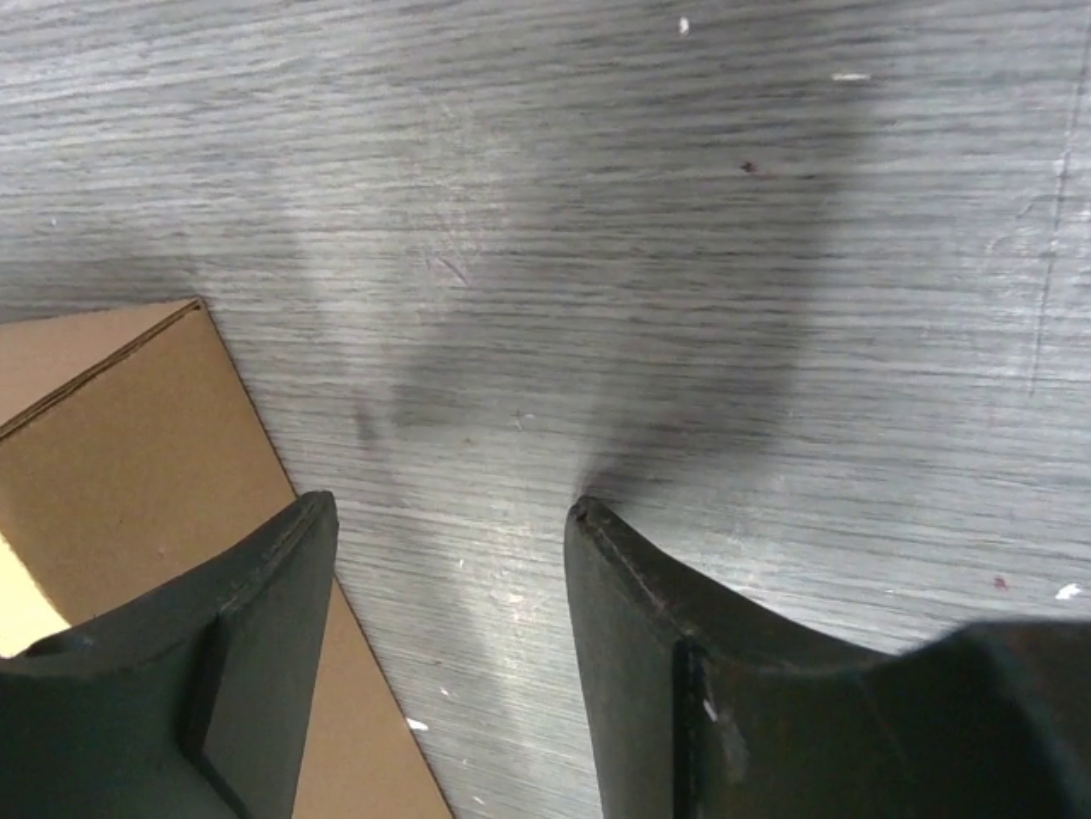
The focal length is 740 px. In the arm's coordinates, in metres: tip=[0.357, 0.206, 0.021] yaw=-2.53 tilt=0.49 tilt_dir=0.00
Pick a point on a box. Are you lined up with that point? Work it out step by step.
Box: at (4, 470)
Going straight down, the gripper lands at: (465, 477)
Gap right in the picture ≈ -0.057 m
Gap up in the picture ≈ 0.025 m
Picture right, in the arm's axes = (cos(yaw), sin(yaw)) = (cos(-2.53), sin(-2.53)) = (-0.819, -0.574)
Picture up, in the arm's axes = (-sin(yaw), cos(yaw)) = (0.574, -0.819)
Move = gap right × picture right + gap up × picture up = -0.057 × (-0.819, -0.574) + 0.025 × (0.574, -0.819) = (0.061, 0.012) m
Target = tip + move = (0.357, 0.206) + (0.061, 0.012) = (0.418, 0.218) m
Length of the move = √(0.061² + 0.012²) = 0.062 m
Lined up (within 0.02 m)? 0.062 ≥ 0.02, so no
